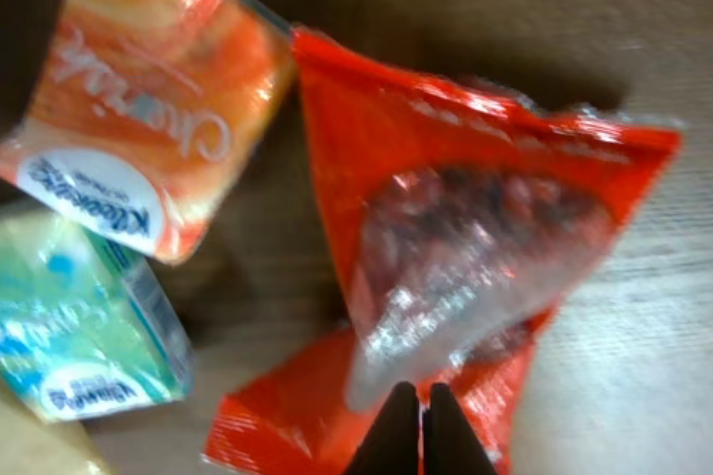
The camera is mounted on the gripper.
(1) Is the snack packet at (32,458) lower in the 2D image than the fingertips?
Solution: Yes.
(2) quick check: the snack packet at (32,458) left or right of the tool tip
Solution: Left.
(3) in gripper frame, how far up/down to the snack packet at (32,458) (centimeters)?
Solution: Down 6.3 centimeters.
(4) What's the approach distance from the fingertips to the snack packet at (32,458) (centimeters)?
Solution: 3.8 centimeters.
